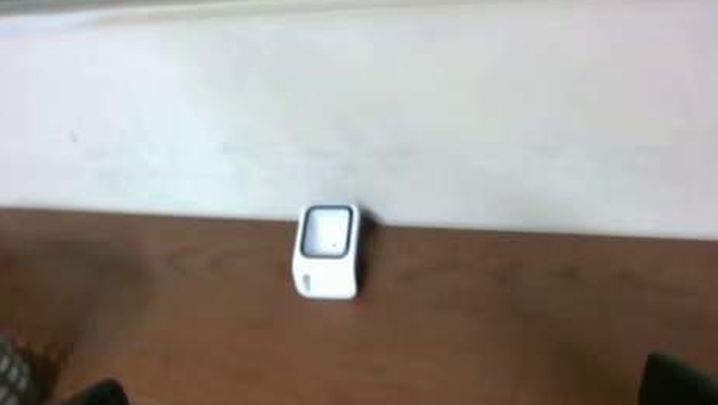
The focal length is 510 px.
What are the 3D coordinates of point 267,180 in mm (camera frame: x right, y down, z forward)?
(-145, -34, 817)

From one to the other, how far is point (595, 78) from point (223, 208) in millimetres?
611

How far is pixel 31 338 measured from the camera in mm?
752

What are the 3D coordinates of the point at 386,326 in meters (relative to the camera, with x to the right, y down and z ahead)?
(0.038, 0.168, 0.684)

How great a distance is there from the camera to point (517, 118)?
64.5 centimetres

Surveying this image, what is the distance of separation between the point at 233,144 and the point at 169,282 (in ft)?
0.785

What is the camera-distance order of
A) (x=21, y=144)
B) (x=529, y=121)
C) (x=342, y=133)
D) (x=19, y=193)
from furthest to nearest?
(x=19, y=193)
(x=21, y=144)
(x=342, y=133)
(x=529, y=121)

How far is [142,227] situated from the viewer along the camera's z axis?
903 millimetres

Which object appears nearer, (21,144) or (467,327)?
(467,327)

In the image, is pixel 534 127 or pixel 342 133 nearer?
pixel 534 127

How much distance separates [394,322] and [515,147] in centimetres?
28.7

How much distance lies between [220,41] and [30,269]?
1.768 feet

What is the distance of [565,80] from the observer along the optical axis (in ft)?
1.966

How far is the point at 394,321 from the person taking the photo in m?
0.688

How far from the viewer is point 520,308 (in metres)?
0.673

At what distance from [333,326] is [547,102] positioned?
40.3 cm

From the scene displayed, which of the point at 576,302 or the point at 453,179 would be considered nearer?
the point at 576,302

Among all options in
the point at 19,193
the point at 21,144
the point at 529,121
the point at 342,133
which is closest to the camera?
the point at 529,121

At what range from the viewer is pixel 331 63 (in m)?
0.651

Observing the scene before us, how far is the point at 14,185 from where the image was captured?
3.188 feet

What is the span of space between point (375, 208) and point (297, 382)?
0.970 ft

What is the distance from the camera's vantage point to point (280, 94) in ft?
2.304

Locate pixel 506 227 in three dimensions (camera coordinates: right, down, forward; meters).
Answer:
(0.227, 0.039, 0.774)
